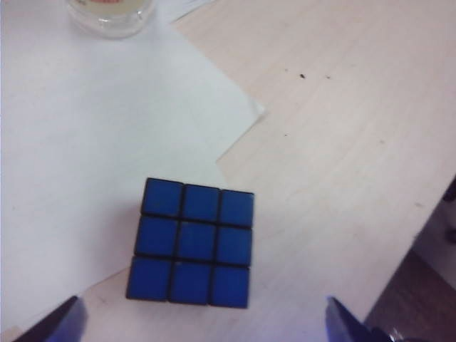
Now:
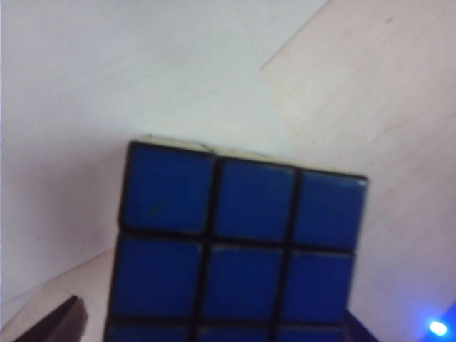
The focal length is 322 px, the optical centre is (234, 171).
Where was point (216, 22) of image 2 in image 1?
[190, 141]
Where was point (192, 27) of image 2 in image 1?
[178, 143]
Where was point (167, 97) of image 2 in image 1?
[164, 178]
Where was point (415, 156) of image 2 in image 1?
[315, 208]
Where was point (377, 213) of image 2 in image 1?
[297, 244]
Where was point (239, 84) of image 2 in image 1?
[204, 170]
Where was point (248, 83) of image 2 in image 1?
[209, 169]
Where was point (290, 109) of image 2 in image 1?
[234, 182]
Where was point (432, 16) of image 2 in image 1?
[310, 132]
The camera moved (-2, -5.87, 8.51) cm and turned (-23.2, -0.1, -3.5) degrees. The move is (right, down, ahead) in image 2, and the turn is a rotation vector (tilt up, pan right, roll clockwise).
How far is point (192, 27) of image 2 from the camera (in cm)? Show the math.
Same point in image 1: (178, 143)
Lens distortion: small
Corrected for the turn = (178, 143) rotated by (23.2, 0.1, 3.5) degrees = (178, -5)
Disparity in y = -5 − 27 = -32 px
Pixels from centre = -5 − 171 = -176 px
Depth = (focal length × move down − pixels from centre × move ahead) ÷ disparity = (322 × (-5.87) − (-176) × 8.51) ÷ (-32) = (-1890.14 − (-1497.76)) ÷ (-32) = -392.38 ÷ (-32) = 12.3 cm
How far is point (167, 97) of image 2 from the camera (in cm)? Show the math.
Same point in image 1: (164, 178)
Lens distortion: small
Corrected for the turn = (164, 178) rotated by (23.2, 0.1, 3.5) degrees = (163, 36)
Disparity in y = 36 − 97 = -61 px
Pixels from centre = 36 − 171 = -135 px
Depth = (focal length × move down − pixels from centre × move ahead) ÷ disparity = (322 × (-5.87) − (-135) × 8.51) ÷ (-61) = (-1890.14 − (-1148.85)) ÷ (-61) = -741.29 ÷ (-61) = 12.2 cm
